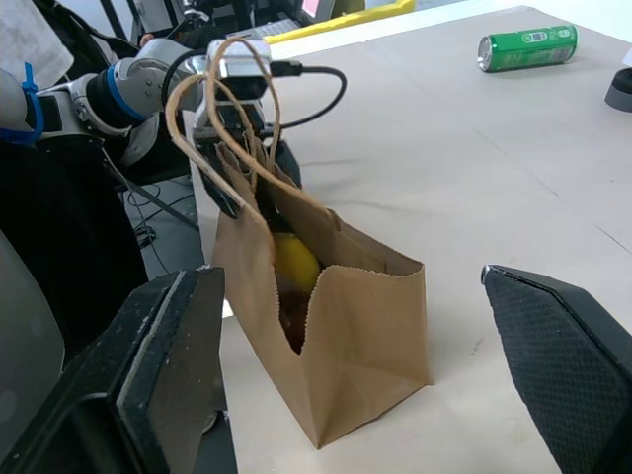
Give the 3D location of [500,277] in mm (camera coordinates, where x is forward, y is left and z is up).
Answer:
(95, -46, -10)

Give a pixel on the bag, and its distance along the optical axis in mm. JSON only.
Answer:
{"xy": [365, 327], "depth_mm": 226}

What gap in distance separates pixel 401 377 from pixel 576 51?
631mm

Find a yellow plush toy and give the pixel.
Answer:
[294,265]

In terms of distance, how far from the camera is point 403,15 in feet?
2.831

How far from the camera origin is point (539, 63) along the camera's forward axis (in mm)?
585

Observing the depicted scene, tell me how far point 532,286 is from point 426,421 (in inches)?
8.23

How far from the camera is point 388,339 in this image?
0.775 feet

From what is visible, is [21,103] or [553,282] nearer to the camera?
[553,282]

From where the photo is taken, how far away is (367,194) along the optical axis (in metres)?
0.430

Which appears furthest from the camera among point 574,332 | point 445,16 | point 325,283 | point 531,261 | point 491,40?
point 445,16

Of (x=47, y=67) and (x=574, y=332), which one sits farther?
(x=47, y=67)

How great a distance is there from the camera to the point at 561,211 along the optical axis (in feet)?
1.221

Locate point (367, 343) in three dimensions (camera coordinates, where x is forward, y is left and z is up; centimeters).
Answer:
(23.4, -3.4, -6.3)

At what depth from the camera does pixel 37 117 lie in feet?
1.239

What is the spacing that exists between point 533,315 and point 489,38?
62.4 cm

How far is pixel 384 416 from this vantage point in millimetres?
262

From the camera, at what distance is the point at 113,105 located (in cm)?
40.4

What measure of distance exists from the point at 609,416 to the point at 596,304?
2.0 centimetres
